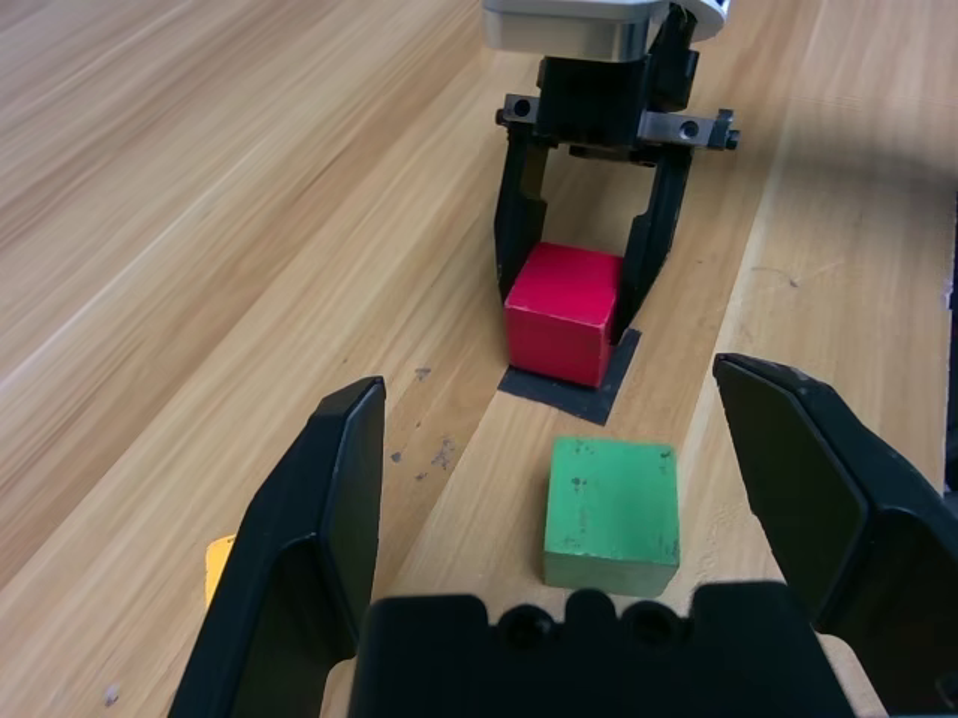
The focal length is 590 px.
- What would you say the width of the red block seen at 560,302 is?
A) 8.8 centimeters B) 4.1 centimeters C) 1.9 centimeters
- B) 4.1 centimeters
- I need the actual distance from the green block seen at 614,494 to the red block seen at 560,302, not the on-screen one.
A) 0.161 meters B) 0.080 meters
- B) 0.080 meters
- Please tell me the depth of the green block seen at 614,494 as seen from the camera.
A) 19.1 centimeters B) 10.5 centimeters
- A) 19.1 centimeters
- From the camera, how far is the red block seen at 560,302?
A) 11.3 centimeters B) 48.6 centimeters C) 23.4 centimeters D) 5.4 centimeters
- C) 23.4 centimeters
